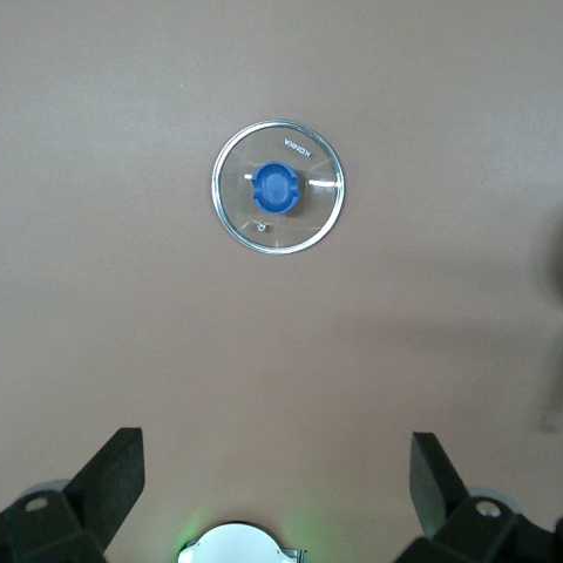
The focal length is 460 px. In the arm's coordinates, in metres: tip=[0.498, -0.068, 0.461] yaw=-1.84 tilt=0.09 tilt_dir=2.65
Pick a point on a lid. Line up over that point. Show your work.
Lid: pixel (277, 181)
Going straight down, the gripper lands at: (305, 272)
Gap right in the image: about -0.031 m
Gap up in the image: about 0.118 m
Image right, in the arm's axes = (cos(yaw), sin(yaw)) = (cos(-1.84), sin(-1.84)) = (-0.266, -0.964)
Image up, in the arm's axes = (-sin(yaw), cos(yaw)) = (0.964, -0.266)
Move = gap right * image right + gap up * image up = -0.031 * (-0.266, -0.964) + 0.118 * (0.964, -0.266) = (0.122, -0.002) m
Goal = tip + move = (0.498, -0.068) + (0.122, -0.002) = (0.620, -0.070) m
Distance to move = sqrt(0.122^2 + (-0.002)^2) = 0.122 m
Lined up before moving (within 0.02 m)? 0.122 >= 0.02, so no
